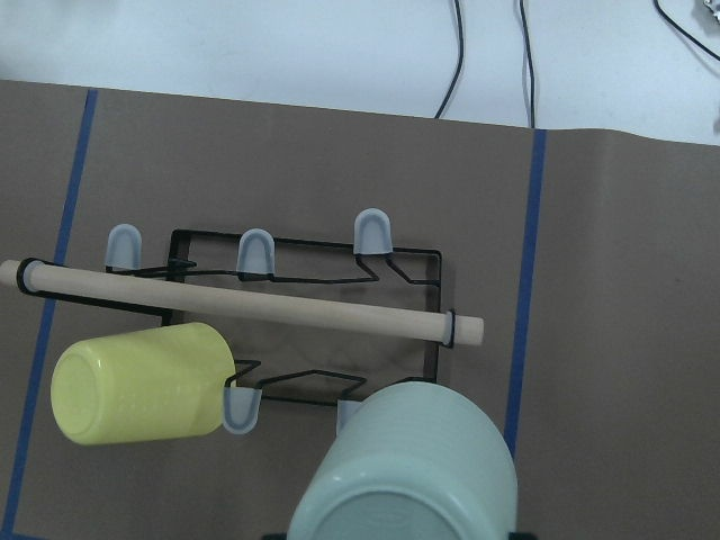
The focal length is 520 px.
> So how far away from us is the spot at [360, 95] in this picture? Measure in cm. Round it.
57
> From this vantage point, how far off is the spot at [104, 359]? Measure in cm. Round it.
29
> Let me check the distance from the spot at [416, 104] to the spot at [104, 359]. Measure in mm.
408
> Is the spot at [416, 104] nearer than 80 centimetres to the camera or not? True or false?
True
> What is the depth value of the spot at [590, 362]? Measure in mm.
418
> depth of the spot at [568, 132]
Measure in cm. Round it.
44
